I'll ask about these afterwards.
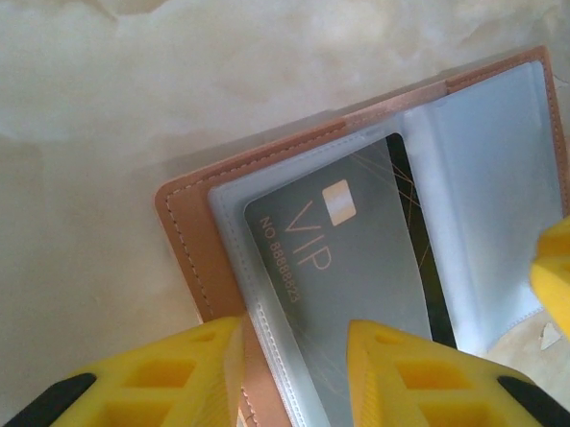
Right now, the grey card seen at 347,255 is 2.7 cm from the gripper tips.
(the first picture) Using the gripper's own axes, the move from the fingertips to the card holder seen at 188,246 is 2.6 cm to the left, 2.1 cm up and 0.8 cm forward.
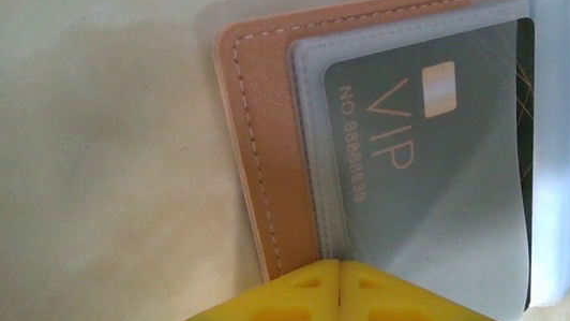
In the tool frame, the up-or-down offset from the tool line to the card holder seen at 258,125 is 3.8 cm up.
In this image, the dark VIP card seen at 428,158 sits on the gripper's right.
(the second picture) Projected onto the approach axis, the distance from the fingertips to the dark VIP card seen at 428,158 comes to 1.4 cm.
